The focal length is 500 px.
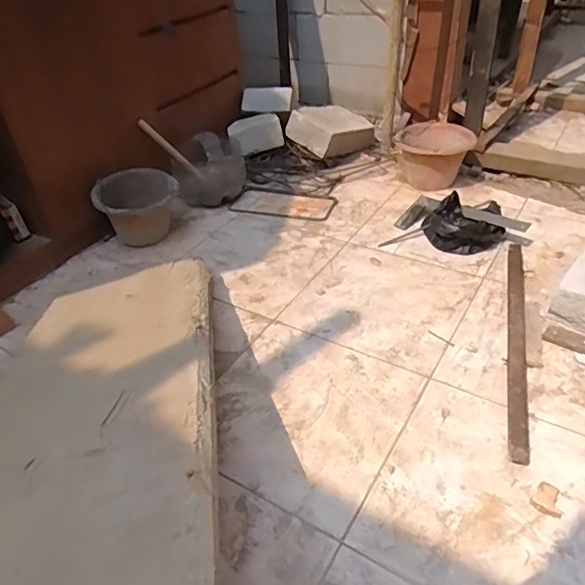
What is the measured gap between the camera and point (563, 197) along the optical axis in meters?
1.593

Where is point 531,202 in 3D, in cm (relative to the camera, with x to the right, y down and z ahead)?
(75.2, -28.5, 158.1)

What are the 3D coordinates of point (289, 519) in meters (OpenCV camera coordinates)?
(-0.005, 0.377, 0.832)

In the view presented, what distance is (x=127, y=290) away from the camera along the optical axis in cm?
115.0

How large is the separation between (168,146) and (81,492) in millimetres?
1186

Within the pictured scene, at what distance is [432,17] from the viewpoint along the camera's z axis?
1939 mm

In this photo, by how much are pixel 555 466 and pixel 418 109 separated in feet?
5.509

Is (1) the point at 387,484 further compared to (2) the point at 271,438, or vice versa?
(2) the point at 271,438

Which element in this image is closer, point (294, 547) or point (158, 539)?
point (158, 539)

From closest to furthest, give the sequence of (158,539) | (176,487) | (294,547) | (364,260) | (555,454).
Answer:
1. (158,539)
2. (176,487)
3. (294,547)
4. (555,454)
5. (364,260)

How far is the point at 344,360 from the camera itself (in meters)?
1.098

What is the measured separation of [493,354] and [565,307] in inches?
8.28

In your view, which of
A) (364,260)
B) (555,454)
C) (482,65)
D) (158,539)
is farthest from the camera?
(482,65)

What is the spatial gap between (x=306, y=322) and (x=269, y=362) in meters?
0.152

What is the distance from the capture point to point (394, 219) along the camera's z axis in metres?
1.561

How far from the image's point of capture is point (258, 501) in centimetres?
85.8

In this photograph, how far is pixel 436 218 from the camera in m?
1.468

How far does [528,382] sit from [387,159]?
111.4 cm

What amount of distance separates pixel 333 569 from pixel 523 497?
1.118 feet

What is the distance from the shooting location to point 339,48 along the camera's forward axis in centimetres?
173.4

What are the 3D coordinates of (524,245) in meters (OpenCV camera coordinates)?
(0.638, -0.130, 1.379)

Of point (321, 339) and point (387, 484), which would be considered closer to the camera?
point (387, 484)

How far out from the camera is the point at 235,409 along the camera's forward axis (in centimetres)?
101.3
